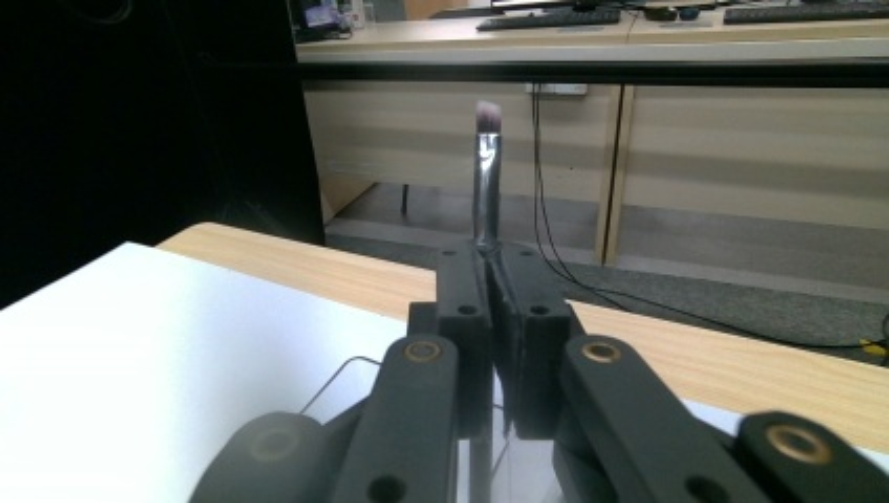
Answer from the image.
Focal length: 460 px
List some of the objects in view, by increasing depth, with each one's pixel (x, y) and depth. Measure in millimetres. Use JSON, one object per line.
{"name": "wooden desk", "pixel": [713, 367], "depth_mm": 354}
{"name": "wooden desk", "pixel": [703, 116], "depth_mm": 1196}

